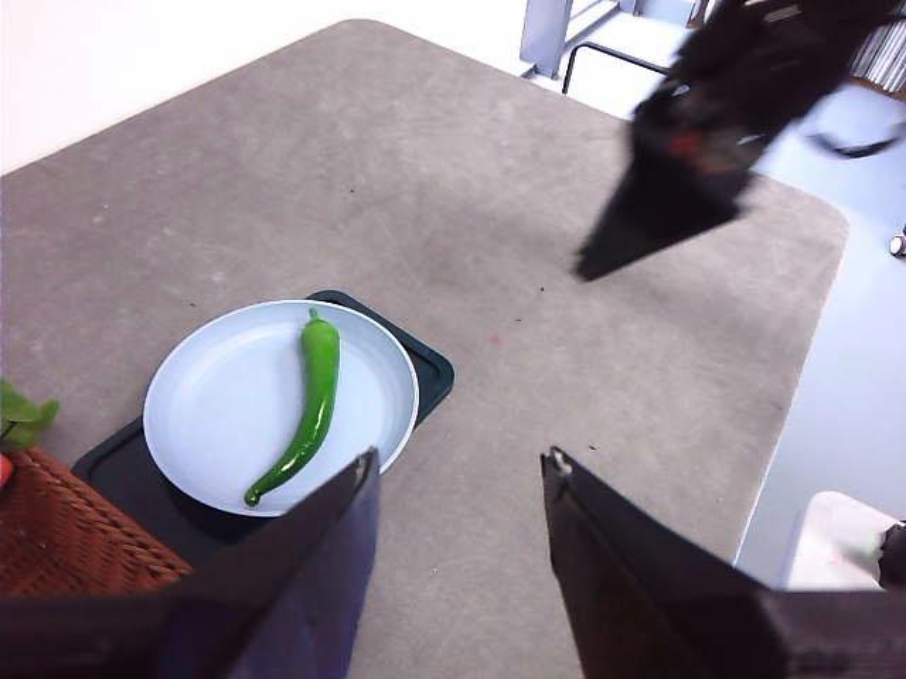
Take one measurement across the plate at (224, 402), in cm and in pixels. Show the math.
Actual span ≈ 20.4 cm
Opposite edges: (152, 456), (404, 351)
Span in the image = sqrt((404 - 152)^2 + (456 - 351)^2) = 273 px
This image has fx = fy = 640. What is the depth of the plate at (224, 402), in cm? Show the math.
Depth = focal length * actual span / span in the image = 640 * 20.4 / 273 = 47.8 cm
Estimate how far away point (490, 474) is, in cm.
49.8
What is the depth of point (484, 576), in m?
0.44
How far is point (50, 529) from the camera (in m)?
0.41
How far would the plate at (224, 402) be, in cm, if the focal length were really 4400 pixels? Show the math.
Depth = focal length * actual span / span in the image = 4400 * 20.4 / 273 = 328.8 cm
